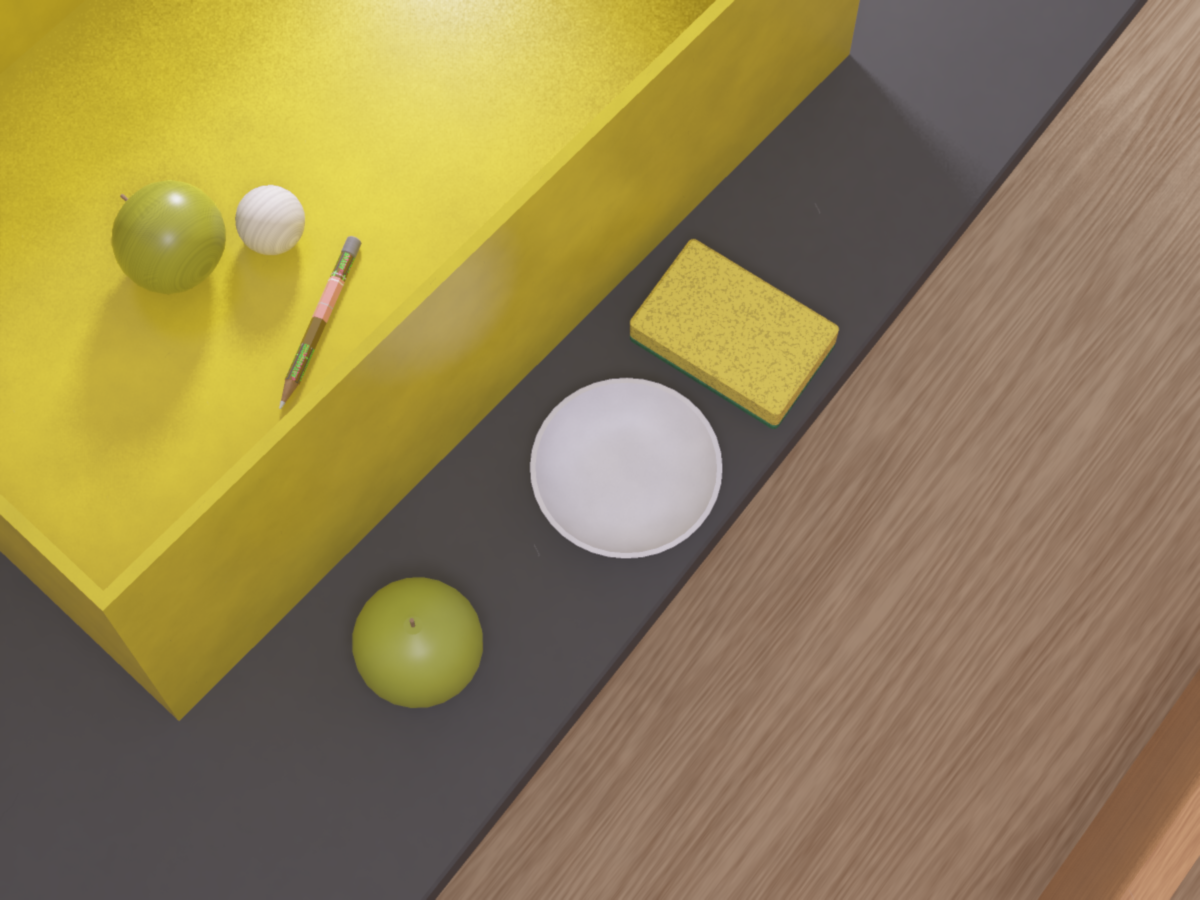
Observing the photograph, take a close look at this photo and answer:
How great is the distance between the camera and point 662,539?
1384 mm

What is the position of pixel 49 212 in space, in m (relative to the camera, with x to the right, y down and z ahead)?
(-0.346, -0.149, 1.474)

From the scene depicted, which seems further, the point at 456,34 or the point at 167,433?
the point at 456,34

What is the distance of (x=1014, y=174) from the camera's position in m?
2.334

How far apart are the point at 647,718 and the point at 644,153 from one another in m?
0.907

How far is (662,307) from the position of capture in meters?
1.423

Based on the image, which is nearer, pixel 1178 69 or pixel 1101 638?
pixel 1101 638

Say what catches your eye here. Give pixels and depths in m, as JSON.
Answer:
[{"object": "pencil", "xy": [320, 317], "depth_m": 1.438}, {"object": "sponge", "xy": [733, 333], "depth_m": 1.417}]

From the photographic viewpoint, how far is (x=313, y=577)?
1.377 meters

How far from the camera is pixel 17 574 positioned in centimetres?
139.2

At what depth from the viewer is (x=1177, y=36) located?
238.9 cm

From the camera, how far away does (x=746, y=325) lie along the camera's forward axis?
4.654ft

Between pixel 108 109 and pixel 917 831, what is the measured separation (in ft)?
3.334

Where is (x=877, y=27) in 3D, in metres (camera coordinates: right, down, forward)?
(0.180, -0.275, 1.523)

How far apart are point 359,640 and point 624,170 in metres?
0.304

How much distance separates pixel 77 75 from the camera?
4.950ft

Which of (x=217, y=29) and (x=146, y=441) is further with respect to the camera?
(x=217, y=29)

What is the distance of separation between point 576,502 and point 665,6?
34.8cm
